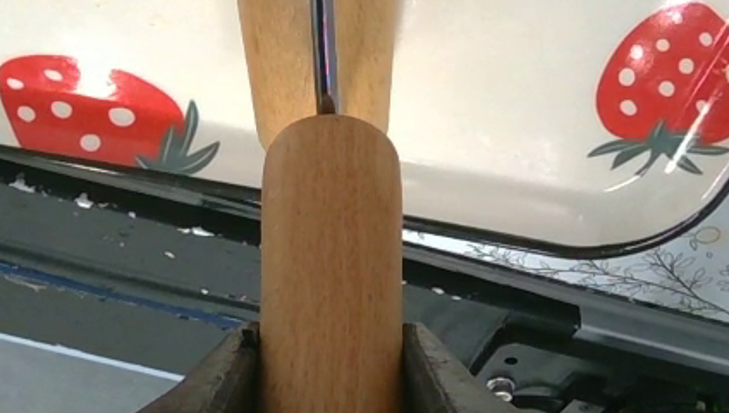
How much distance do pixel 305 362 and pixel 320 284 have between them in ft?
0.047

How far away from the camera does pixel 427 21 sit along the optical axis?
0.234 metres

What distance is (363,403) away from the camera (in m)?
0.118

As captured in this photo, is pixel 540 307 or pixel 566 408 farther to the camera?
pixel 566 408

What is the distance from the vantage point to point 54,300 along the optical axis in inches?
14.11

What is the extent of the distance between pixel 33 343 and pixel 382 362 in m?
0.328

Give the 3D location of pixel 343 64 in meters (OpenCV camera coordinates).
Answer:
(-0.005, -0.033, 0.174)

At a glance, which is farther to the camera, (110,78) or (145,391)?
(145,391)

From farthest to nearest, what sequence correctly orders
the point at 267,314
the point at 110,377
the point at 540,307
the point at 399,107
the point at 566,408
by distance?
the point at 110,377 > the point at 566,408 > the point at 540,307 > the point at 399,107 > the point at 267,314

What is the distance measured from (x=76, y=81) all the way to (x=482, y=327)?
0.203 metres

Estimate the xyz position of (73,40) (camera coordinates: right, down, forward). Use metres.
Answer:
(-0.099, -0.056, 0.250)

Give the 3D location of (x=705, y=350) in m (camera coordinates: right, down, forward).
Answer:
(0.155, 0.066, 0.341)

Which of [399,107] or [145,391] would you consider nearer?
[399,107]

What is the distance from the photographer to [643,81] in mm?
243

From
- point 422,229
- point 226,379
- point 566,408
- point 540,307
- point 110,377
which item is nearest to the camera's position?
point 226,379

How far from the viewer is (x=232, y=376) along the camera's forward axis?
0.111 meters

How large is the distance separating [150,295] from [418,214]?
0.143 metres

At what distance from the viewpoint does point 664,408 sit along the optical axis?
342 mm

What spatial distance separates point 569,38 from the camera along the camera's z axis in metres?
0.235

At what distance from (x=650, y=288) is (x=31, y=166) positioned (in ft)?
0.874

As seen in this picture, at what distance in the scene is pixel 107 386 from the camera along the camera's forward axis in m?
0.417

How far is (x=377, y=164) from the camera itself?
14.7 centimetres

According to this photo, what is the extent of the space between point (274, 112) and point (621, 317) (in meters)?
0.205
